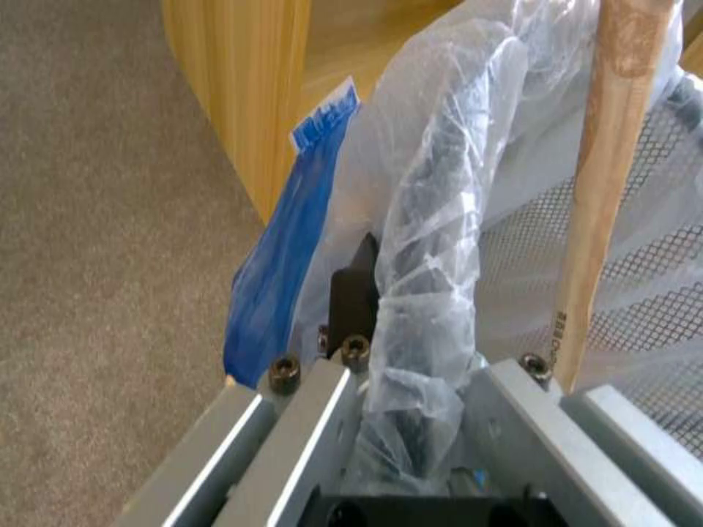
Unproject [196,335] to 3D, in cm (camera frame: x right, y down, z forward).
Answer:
(-19.8, 7.1, 46.3)

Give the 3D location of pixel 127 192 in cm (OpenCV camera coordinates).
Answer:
(-32.7, -7.8, 52.6)

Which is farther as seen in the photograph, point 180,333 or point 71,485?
point 180,333

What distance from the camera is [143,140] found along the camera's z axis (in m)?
0.573

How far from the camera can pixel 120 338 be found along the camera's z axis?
441 millimetres

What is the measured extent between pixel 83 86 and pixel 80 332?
13.40 inches

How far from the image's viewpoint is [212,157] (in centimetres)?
59.1

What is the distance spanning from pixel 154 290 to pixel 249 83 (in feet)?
0.780

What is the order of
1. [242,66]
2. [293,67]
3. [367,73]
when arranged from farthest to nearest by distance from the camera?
[367,73] > [242,66] > [293,67]

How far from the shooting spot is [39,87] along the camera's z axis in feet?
1.852

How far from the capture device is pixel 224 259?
514mm

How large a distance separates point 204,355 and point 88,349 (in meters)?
0.133

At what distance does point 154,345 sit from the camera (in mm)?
446

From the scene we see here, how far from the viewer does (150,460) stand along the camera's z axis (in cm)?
39.3

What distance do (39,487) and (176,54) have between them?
53.3 centimetres

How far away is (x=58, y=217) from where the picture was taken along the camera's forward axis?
48.5 cm

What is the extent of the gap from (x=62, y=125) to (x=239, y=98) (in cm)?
29.7

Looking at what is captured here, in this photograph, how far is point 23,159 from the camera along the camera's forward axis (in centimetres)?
50.7

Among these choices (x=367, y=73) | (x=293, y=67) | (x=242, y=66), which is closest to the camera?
(x=293, y=67)

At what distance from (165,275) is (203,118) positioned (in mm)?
242

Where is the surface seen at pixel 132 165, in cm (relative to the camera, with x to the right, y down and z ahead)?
(-33.4, -11.2, 54.7)

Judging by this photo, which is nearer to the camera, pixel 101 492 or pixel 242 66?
pixel 101 492

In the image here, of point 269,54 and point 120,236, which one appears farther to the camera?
point 120,236
